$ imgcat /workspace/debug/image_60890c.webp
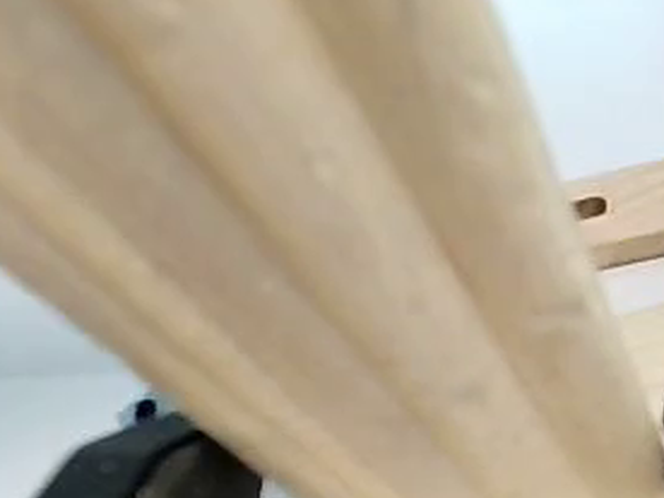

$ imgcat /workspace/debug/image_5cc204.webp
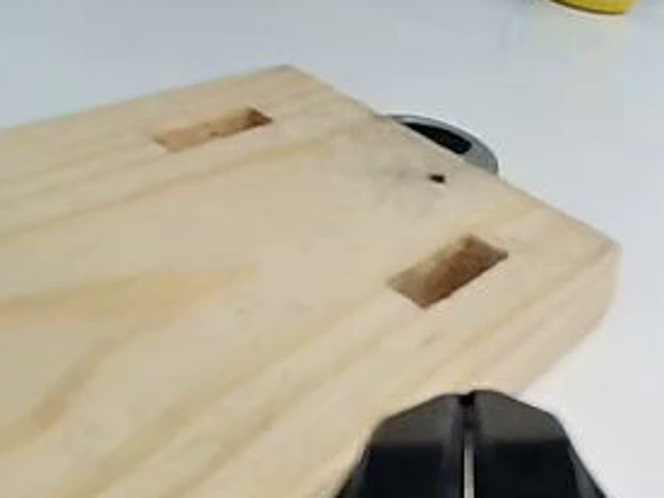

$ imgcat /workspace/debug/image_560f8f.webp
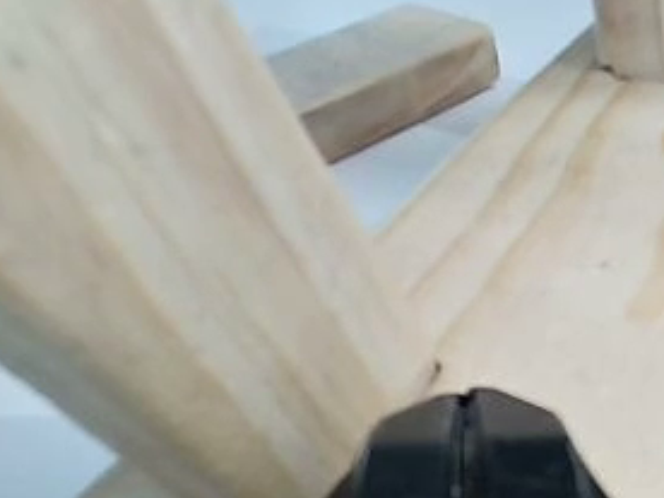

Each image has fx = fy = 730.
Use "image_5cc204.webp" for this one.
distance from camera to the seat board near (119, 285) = 16.6 cm.
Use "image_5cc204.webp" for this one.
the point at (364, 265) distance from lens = 18.1 cm.
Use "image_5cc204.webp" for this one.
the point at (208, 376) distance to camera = 14.4 cm.
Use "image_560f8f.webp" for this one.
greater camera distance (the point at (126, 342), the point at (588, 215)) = The point at (588, 215).
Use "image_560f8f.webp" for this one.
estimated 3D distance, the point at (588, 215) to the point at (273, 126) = 7.4 cm.
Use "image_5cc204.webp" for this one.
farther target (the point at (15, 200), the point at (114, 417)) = The point at (15, 200).
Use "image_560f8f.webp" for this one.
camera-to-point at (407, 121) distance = 24.2 cm.
